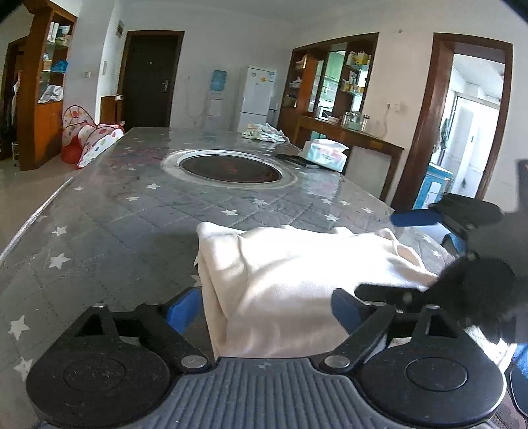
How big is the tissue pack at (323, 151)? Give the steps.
Actual size ≈ 13.3 cm
Edges: (304, 145), (346, 160)
Size in pixels = sqrt((346 - 304)^2 + (160 - 145)^2) = 45 px
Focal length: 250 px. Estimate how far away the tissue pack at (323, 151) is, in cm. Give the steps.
Distance from the camera = focal length * actual size / size in pixels = 250 * 13.3 / 45 = 73.9 cm
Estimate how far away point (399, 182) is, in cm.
203.9
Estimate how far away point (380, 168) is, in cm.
225.2
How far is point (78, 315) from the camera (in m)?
0.14
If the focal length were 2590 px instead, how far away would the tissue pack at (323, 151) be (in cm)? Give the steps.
Distance from the camera = focal length * actual size / size in pixels = 2590 * 13.3 / 45 = 765.5 cm
